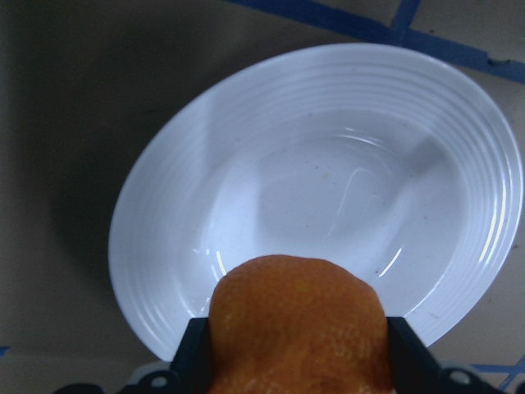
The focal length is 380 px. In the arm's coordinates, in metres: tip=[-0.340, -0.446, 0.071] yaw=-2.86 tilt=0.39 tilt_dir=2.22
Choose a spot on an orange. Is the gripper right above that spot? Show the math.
Orange: at (298, 327)
Going straight down, the gripper lands at: (266, 238)
Error right in the image: about -0.002 m
Error up in the image: about 0.018 m, ignoring height (the point only appears below the landing spot because of the viewpoint)
Image right, in the arm's axes = (cos(yaw), sin(yaw)) = (cos(-2.86), sin(-2.86)) = (-0.961, -0.278)
Image up, in the arm's axes = (-sin(yaw), cos(yaw)) = (0.278, -0.961)
Move = error right * image right + error up * image up = -0.002 * (-0.961, -0.278) + 0.018 * (0.278, -0.961) = (0.007, -0.017) m
New position = tip + move = (-0.340, -0.446) + (0.007, -0.017) = (-0.333, -0.463) m
Length of the move = sqrt(0.007^2 + (-0.017)^2) = 0.018 m
Lined up (within 0.02 m)? 0.018 < 0.02, so yes
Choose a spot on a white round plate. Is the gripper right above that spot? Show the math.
White round plate: at (363, 158)
Going straight down, the gripper lands at: (266, 238)
Error right in the image: about 0.053 m
Error up in the image: about 0.049 m
Image right, in the arm's axes = (cos(yaw), sin(yaw)) = (cos(-2.86), sin(-2.86)) = (-0.961, -0.278)
Image up, in the arm's axes = (-sin(yaw), cos(yaw)) = (0.278, -0.961)
Move = error right * image right + error up * image up = 0.053 * (-0.961, -0.278) + 0.049 * (0.278, -0.961) = (-0.037, -0.062) m
New position = tip + move = (-0.340, -0.446) + (-0.037, -0.062) = (-0.377, -0.508) m
Length of the move = sqrt((-0.037)^2 + (-0.062)^2) = 0.072 m
Lined up (within 0.02 m)? 0.072 >= 0.02, so no
